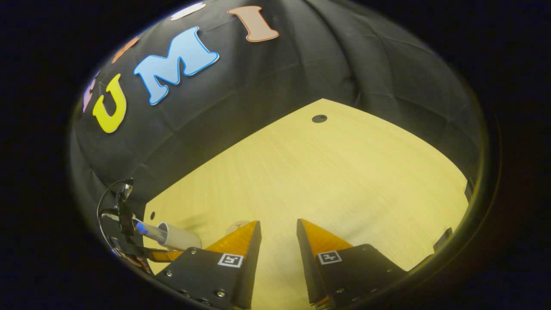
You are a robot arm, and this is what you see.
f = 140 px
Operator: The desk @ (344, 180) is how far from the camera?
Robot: The depth is 25.1 centimeters.
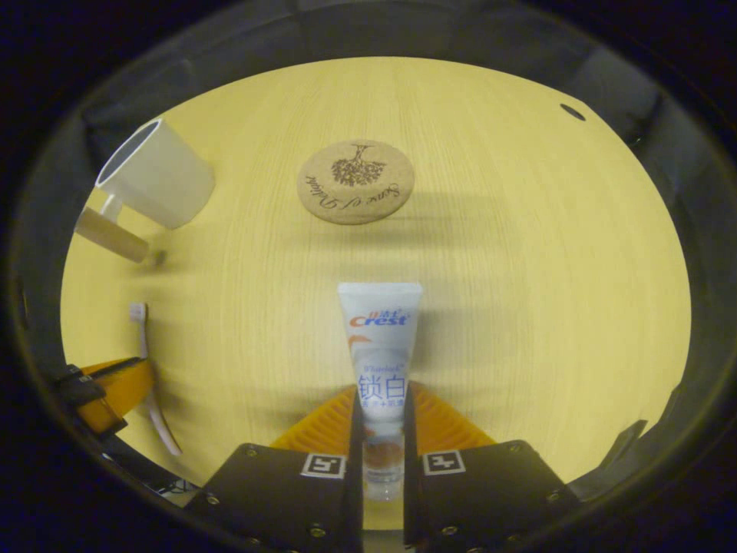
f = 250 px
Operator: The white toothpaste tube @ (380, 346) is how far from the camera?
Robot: The depth is 11.3 centimeters.
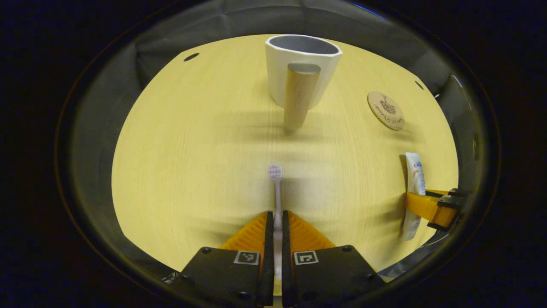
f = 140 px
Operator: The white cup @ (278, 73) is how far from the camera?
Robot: The depth is 12.0 centimeters.
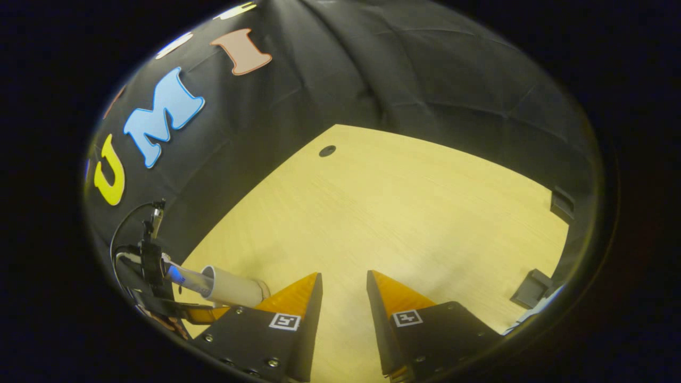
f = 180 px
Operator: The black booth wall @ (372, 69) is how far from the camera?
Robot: The depth is 43.1 centimeters.
